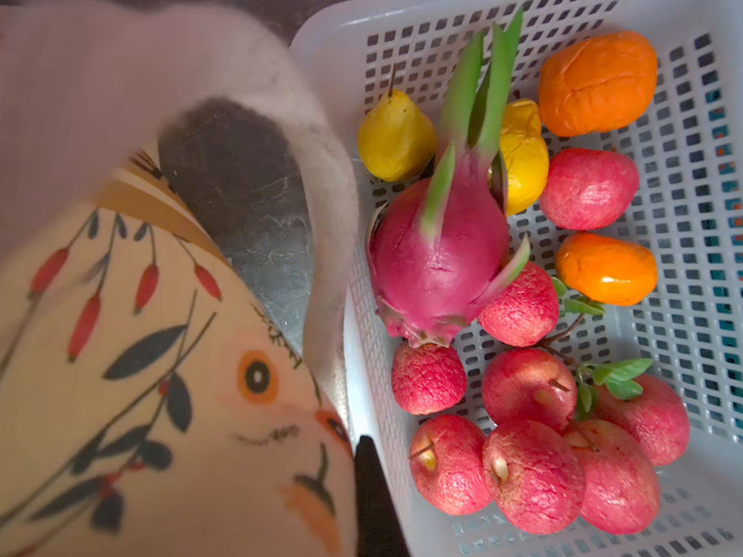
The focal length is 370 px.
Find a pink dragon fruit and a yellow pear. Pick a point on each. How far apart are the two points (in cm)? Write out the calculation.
Pink dragon fruit: at (443, 260), depth ≈ 21.0 cm
Yellow pear: at (395, 140), depth ≈ 24.6 cm
Gap in the image plane ≈ 7.7 cm
Depth gap = 24.6 − 21.0 = 3.6 cm
Distance = √(gap in the image plane² + depth gap²) = √(7.7² + 3.6²) = 8.5 cm
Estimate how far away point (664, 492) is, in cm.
26.0
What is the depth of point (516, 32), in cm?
20.4
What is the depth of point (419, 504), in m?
0.268
